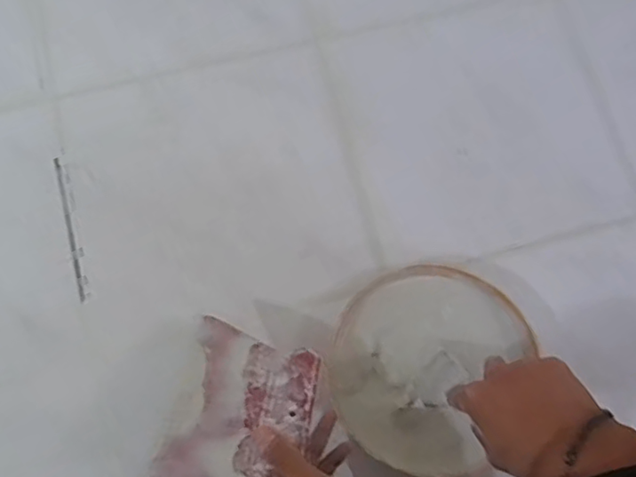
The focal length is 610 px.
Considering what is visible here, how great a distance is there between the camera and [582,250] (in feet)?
2.059

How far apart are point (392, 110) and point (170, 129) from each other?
0.247m

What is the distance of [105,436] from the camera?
584 millimetres

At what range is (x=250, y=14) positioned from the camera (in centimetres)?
71.7

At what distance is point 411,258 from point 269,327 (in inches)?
6.50

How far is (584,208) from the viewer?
643 mm

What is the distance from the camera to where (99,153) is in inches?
26.75

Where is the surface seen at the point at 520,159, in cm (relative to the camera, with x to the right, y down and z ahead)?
(22.5, -8.7, 66.2)

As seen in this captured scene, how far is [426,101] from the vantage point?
2.246ft

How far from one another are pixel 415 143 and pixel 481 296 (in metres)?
0.192

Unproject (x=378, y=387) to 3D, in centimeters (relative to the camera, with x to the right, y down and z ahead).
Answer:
(6.0, 14.7, 59.0)

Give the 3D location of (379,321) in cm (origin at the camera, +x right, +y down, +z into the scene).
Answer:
(6.2, 8.3, 60.3)

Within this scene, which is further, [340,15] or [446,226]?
[340,15]

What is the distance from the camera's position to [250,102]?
0.690 meters

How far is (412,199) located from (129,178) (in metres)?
0.307

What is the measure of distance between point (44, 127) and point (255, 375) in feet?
1.235

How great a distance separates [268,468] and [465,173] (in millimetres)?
377

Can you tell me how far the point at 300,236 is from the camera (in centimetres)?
65.1

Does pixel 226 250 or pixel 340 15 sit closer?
pixel 226 250

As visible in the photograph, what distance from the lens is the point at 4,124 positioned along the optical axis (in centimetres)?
68.6

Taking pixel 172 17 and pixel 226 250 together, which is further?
pixel 172 17
